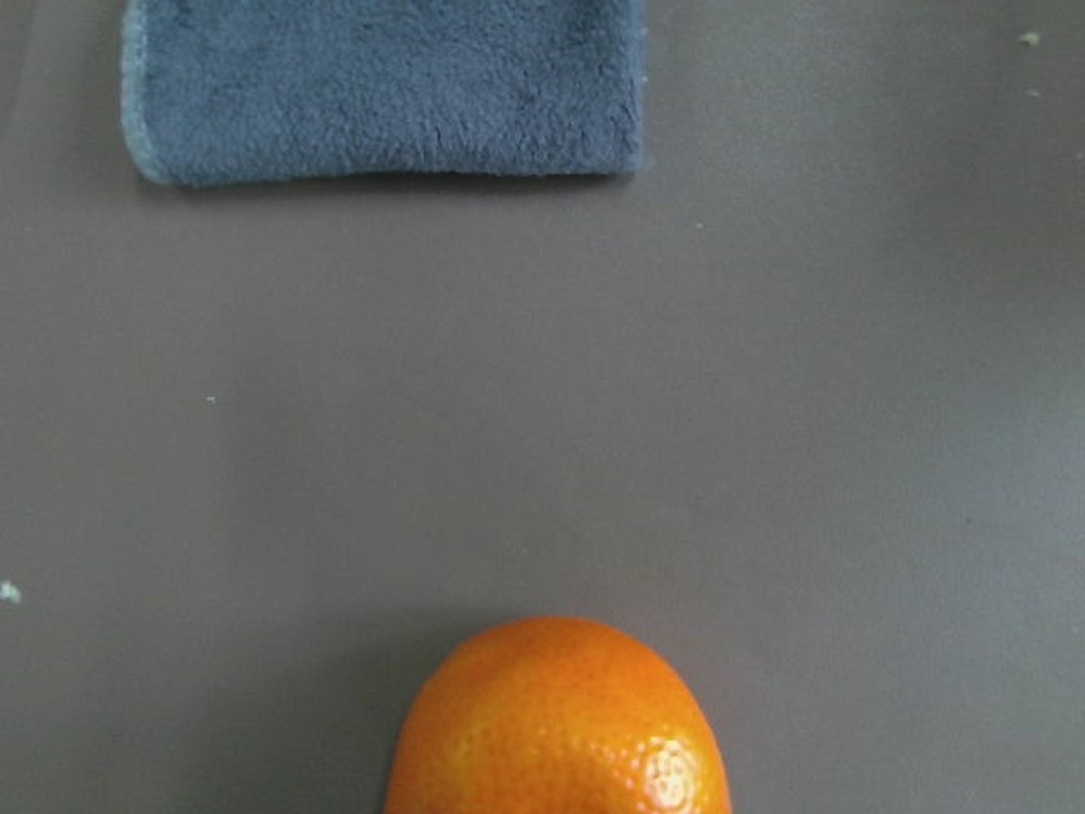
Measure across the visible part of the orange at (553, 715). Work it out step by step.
Physical size ≈ 6.0 cm
Edge pixels: (409, 715), (702, 715)
Size in pixels = 702 - 409 = 293 px
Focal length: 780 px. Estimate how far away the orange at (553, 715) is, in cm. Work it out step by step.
Distance = focal length × physical size / size in pixels = 780 × 6.0 / 293 = 16.0 cm
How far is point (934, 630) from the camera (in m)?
0.192
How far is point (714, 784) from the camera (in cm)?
15.6
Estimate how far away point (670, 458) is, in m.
0.195
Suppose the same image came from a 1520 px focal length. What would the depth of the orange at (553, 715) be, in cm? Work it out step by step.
Distance = focal length × physical size / size in pixels = 1520 × 6.0 / 293 = 31.1 cm
